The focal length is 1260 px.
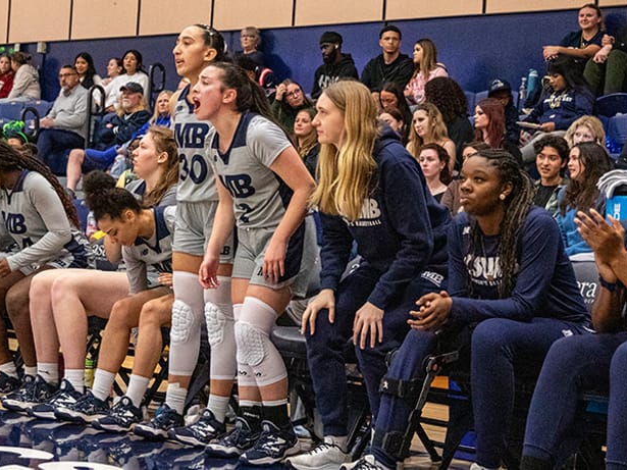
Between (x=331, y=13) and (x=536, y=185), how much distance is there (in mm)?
6059

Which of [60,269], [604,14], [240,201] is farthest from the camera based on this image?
[604,14]

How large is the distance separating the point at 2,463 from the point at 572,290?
2.00 meters

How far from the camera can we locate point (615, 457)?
3567 millimetres

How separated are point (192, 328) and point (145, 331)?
0.28m

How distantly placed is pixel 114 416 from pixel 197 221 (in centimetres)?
85

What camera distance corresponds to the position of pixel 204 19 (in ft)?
42.2

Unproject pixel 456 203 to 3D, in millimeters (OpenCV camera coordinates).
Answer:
(687, -152, 6079)

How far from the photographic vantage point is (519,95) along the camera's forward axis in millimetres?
9860

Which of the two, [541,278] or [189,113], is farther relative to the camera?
[189,113]

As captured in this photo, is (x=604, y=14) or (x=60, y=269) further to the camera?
(x=604, y=14)

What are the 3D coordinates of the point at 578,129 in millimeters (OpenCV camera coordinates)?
(1382, -548, 6608)

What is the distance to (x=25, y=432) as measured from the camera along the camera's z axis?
4939 mm

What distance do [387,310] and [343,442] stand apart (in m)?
0.50

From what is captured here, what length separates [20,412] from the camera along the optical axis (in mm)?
5512

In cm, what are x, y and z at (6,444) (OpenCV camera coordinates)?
(-114, 78, 464)

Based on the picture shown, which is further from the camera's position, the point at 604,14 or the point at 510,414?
the point at 604,14

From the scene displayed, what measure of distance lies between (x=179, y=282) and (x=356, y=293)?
0.88 metres

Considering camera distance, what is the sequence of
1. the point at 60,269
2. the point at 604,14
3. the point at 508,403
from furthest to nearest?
1. the point at 604,14
2. the point at 60,269
3. the point at 508,403

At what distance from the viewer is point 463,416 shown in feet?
14.6

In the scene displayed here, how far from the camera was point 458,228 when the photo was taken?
4.32 m

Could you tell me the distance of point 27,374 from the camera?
5.90 meters

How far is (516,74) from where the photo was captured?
10386 mm
